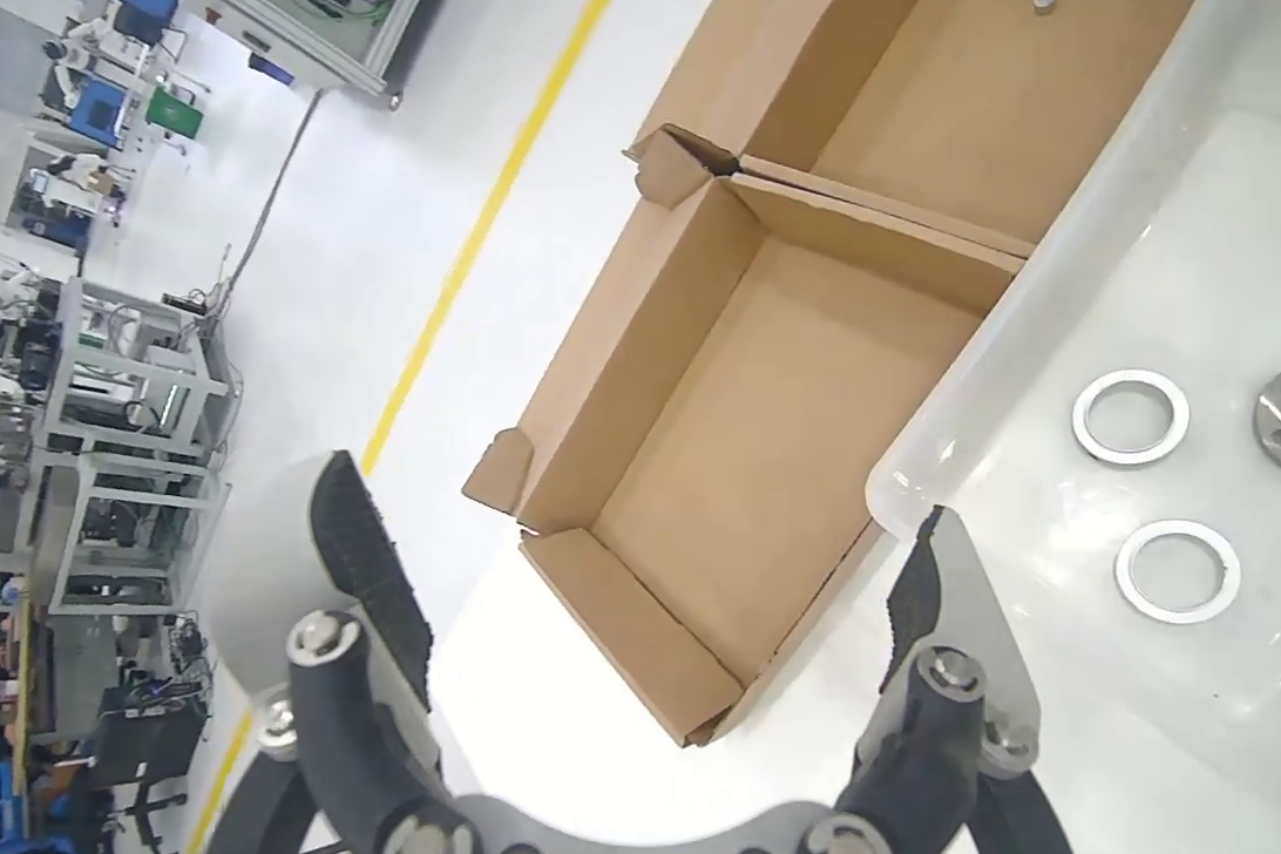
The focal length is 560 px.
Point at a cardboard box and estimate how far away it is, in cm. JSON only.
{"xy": [757, 334], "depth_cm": 42.6}
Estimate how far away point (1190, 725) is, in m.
0.246
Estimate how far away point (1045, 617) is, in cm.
28.9
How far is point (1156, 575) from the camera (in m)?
0.259
